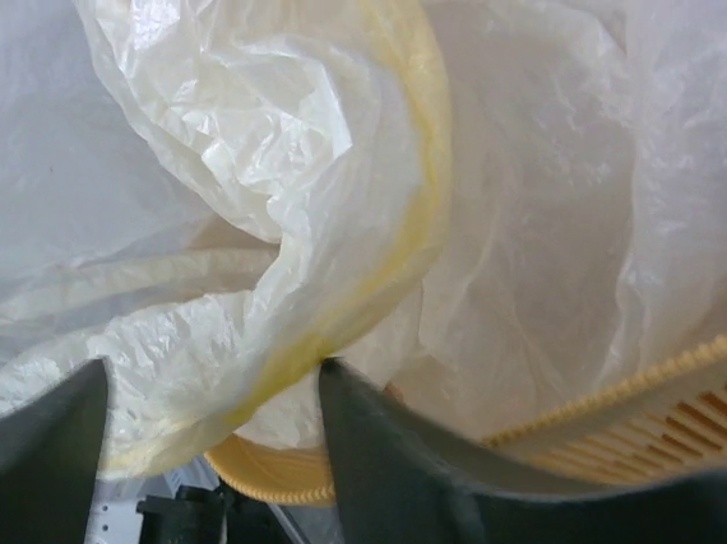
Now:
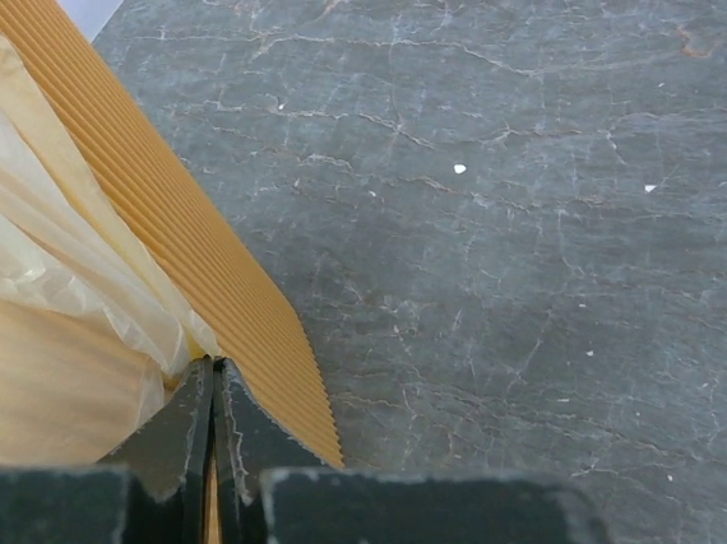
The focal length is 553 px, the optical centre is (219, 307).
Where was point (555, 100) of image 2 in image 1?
out of view
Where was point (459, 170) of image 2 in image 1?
out of view
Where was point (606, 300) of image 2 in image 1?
out of view
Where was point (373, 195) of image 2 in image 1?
out of view
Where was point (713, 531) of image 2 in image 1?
out of view
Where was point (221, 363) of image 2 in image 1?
on the gripper
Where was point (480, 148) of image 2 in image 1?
out of view
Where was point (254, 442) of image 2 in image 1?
on the gripper
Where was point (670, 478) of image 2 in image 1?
out of view
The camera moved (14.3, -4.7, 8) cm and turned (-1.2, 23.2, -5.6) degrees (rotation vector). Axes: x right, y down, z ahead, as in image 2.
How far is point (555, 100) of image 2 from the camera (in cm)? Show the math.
Same point in image 1: out of view, so can't triangulate
Depth by eye ~ 33.1 cm
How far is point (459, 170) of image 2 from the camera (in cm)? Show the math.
Same point in image 1: out of view, so can't triangulate
Depth by eye ~ 34.4 cm
